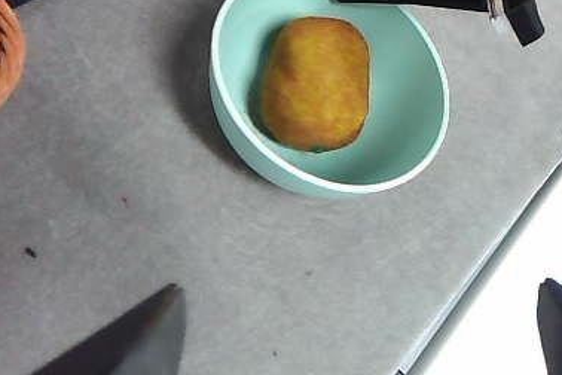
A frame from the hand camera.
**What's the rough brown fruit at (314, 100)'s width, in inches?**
2.0 inches or so.

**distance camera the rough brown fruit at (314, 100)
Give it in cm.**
The camera is 31.9 centimetres from the rough brown fruit at (314, 100).

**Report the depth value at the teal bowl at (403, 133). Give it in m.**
About 0.347 metres.

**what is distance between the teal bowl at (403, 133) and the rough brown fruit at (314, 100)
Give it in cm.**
Close to 5.4 centimetres.

